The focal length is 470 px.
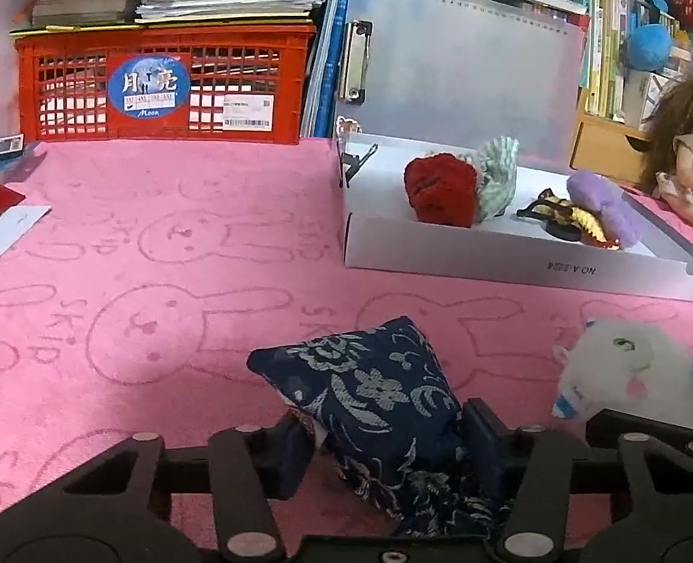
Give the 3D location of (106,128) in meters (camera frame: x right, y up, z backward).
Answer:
(-0.307, 0.192, -0.523)

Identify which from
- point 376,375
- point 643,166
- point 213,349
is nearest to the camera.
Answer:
point 376,375

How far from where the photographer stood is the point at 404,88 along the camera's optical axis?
0.54 m

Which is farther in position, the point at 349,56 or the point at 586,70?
the point at 586,70

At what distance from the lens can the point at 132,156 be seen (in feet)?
1.52

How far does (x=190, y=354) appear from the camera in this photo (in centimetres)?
21.0

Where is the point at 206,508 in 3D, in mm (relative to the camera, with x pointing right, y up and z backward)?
(-49, -75, -141)

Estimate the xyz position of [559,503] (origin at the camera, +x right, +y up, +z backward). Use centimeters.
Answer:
(3.4, -3.7, -6.6)

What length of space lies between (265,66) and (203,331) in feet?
1.30

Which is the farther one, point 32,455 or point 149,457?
point 32,455

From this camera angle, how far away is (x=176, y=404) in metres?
0.18

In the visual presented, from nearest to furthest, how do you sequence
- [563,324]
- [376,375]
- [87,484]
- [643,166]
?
[87,484], [376,375], [563,324], [643,166]

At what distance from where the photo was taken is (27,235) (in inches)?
11.44

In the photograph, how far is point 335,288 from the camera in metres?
0.27

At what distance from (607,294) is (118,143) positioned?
1.752 ft

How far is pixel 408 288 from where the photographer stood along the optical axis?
281mm

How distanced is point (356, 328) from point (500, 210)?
21.9 cm

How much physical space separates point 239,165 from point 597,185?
0.34 metres

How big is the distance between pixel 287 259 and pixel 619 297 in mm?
236

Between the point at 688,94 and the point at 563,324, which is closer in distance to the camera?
the point at 563,324

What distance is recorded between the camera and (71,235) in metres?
0.30

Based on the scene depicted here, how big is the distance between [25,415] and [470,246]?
0.856ft

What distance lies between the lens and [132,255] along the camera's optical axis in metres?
0.28
